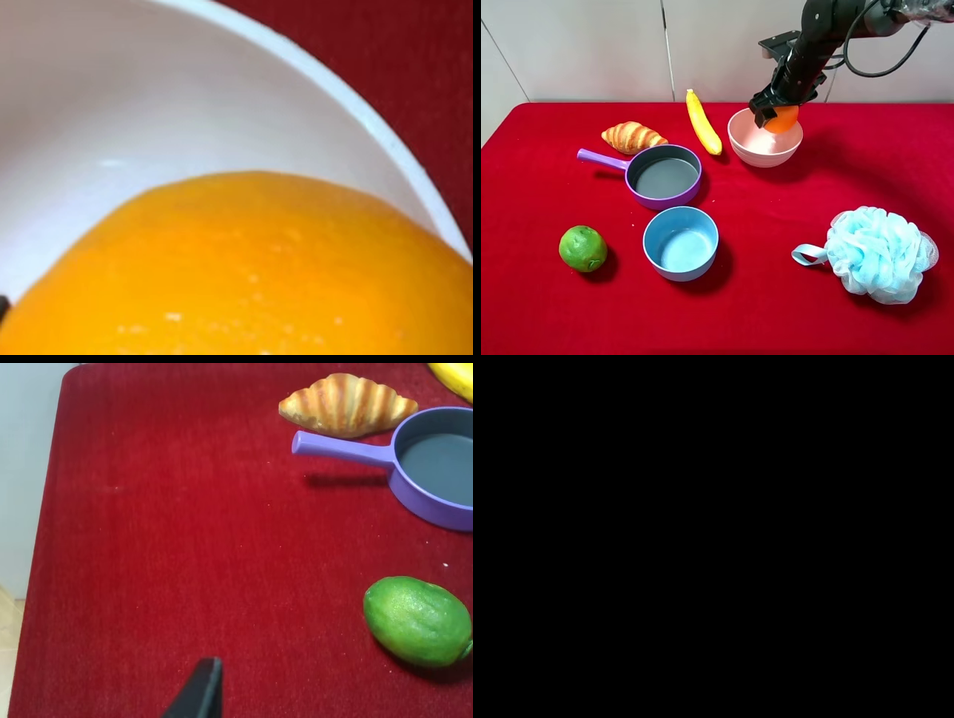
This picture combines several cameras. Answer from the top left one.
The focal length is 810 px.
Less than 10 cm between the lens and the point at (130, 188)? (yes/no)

no

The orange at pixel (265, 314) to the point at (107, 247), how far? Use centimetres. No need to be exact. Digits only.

2

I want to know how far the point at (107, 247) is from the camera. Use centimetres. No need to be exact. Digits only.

9

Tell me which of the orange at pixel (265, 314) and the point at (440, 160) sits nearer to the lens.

orange at pixel (265, 314)

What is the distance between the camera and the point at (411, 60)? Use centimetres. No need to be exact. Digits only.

20

